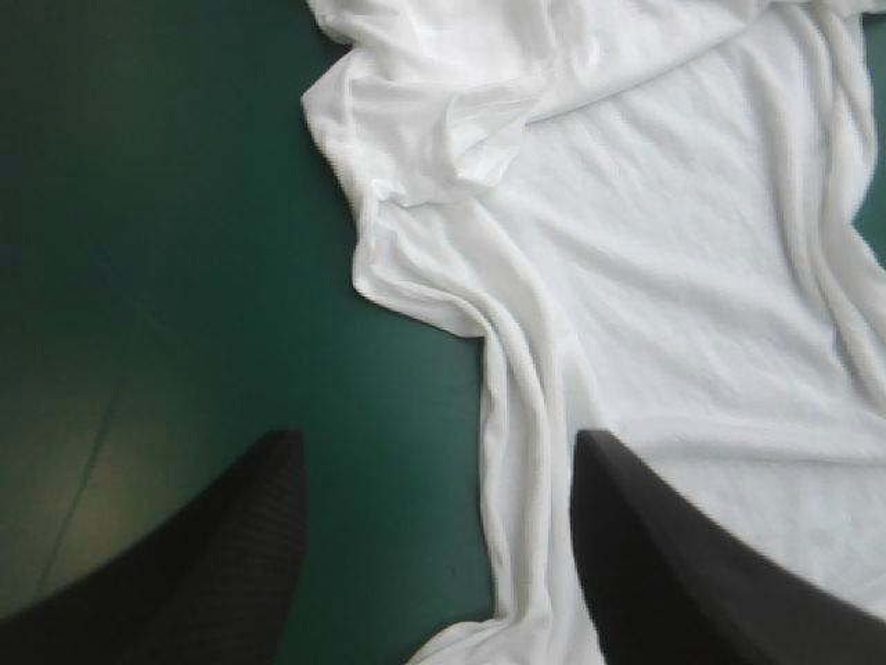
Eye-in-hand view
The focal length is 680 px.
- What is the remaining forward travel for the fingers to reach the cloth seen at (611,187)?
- The cloth seen at (611,187) is 29.0 cm ahead.
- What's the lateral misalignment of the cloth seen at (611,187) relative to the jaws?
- Should be 10.1 cm to the right.
